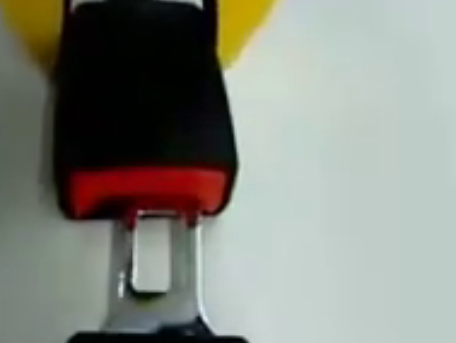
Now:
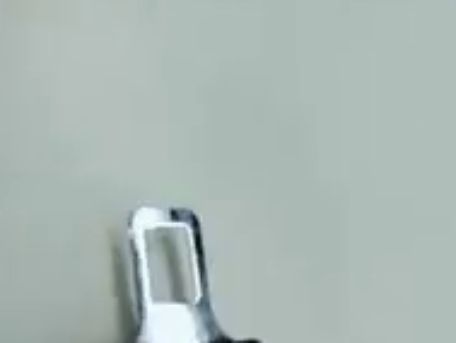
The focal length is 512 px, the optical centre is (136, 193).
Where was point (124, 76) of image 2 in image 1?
out of view
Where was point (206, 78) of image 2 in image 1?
out of view
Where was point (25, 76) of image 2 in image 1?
out of view
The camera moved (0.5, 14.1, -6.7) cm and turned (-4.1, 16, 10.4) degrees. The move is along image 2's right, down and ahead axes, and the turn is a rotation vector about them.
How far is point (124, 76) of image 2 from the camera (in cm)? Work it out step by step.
Match in image 1: out of view, so can't triangulate
Depth by eye ≈ 18.8 cm
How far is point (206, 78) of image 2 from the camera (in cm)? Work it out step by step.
Match in image 1: out of view, so can't triangulate
Depth by eye ≈ 19.5 cm
